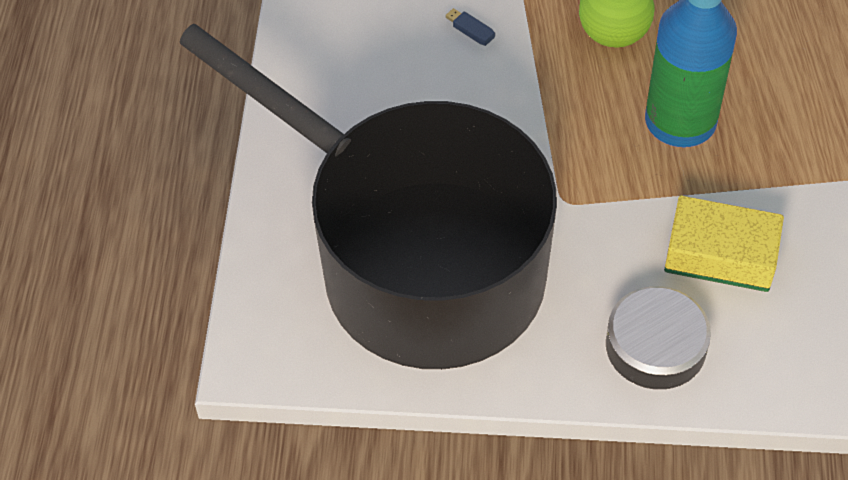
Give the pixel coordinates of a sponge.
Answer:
(724,243)

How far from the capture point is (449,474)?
2.00 meters

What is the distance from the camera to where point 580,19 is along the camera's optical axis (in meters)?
1.53

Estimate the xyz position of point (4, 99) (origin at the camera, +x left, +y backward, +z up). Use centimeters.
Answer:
(61.1, -234.9, 20.5)

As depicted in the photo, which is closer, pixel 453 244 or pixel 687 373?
pixel 687 373

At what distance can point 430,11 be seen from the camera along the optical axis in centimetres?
158.0

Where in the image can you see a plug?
(471, 26)

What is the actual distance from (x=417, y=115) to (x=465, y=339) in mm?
202

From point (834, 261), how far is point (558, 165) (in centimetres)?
25.9

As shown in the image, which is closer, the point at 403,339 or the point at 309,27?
the point at 403,339

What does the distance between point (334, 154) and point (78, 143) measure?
1044 millimetres

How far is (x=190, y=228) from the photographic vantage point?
2.22 m

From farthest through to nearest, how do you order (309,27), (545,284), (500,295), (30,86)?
(30,86)
(309,27)
(545,284)
(500,295)

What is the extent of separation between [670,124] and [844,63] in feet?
0.66

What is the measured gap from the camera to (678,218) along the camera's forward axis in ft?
4.57

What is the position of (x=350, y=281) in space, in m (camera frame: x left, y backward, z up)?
(0.059, -1.285, -0.033)

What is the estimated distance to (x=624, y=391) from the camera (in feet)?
4.40

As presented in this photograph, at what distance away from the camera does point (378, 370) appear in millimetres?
1356

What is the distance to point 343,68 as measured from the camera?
154.1 cm
